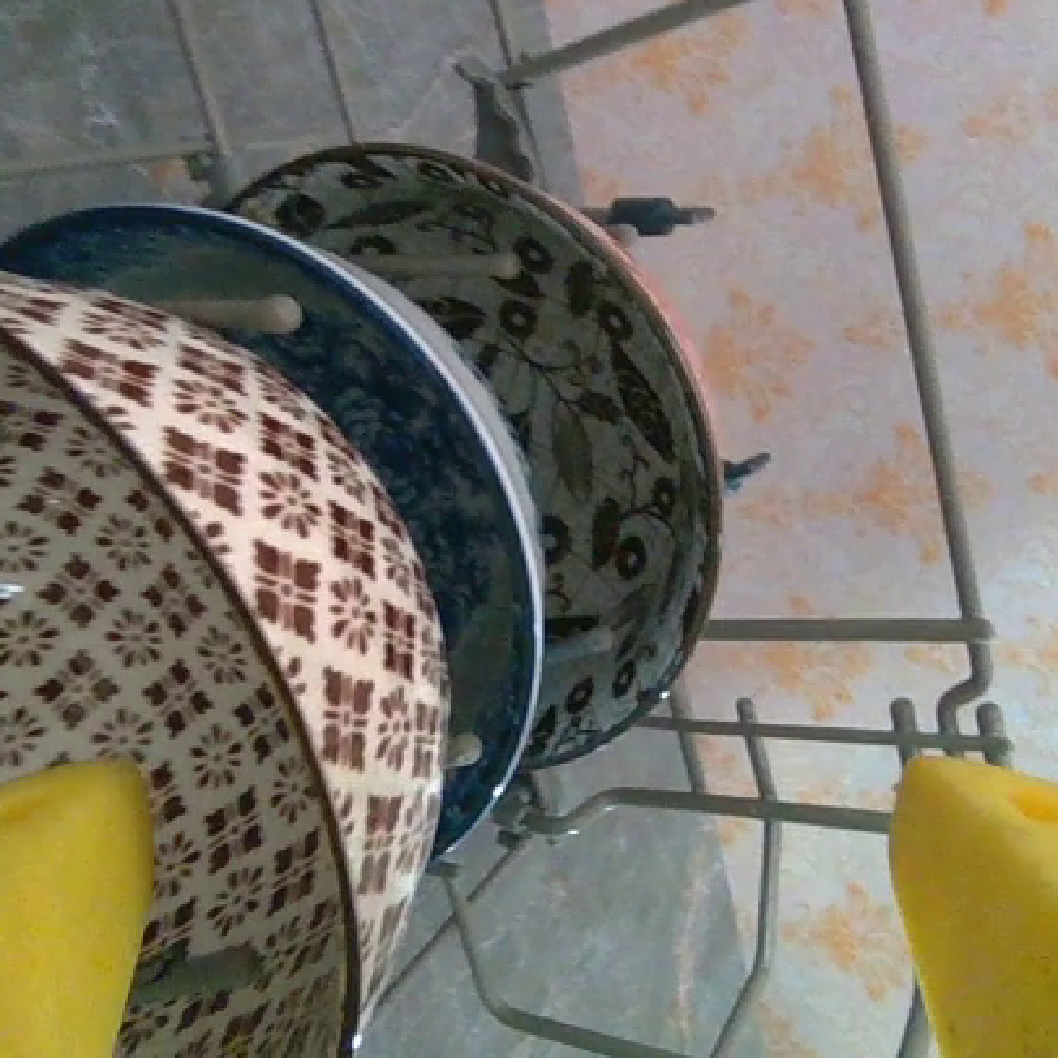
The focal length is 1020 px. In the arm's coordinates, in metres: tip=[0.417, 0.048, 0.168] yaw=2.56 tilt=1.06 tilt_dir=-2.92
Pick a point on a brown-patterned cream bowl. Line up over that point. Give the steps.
Brown-patterned cream bowl: at (6, 525)
Spot straight below the gripper: (413, 794)
Offset right in the picture: about -0.007 m
Offset up in the picture: about 0.032 m
Picture right, in the arm's axes = (cos(yaw), sin(yaw)) = (cos(2.56), sin(2.56)) = (-0.836, 0.549)
Picture up, in the arm's axes = (-sin(yaw), cos(yaw)) = (-0.549, -0.836)
Move = offset right * picture right + offset up * picture up = -0.007 * (-0.836, 0.549) + 0.032 * (-0.549, -0.836) = (-0.012, -0.031) m
Goal = tip + move = (0.417, 0.048) + (-0.012, -0.031) = (0.405, 0.017) m
Distance to move = sqrt((-0.012)^2 + (-0.031)^2) = 0.033 m
Lined up before the move (within 0.02 m)? 0.033 >= 0.02, so no
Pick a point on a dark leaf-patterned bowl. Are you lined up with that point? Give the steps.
Dark leaf-patterned bowl: at (587, 366)
Spot straight below the gripper: (413, 794)
Offset right in the picture: about 0.053 m
Offset up in the picture: about 0.060 m
Picture right, in the arm's axes = (cos(yaw), sin(yaw)) = (cos(2.56), sin(2.56)) = (-0.836, 0.549)
Picture up, in the arm's axes = (-sin(yaw), cos(yaw)) = (-0.549, -0.836)
Move = offset right * picture right + offset up * picture up = 0.053 * (-0.836, 0.549) + 0.060 * (-0.549, -0.836) = (-0.077, -0.021) m
Goal = tip + move = (0.417, 0.048) + (-0.077, -0.021) = (0.340, 0.027) m
Distance to move = sqrt((-0.077)^2 + (-0.021)^2) = 0.080 m
Lined up (within 0.02 m)? 0.080 >= 0.02, so no
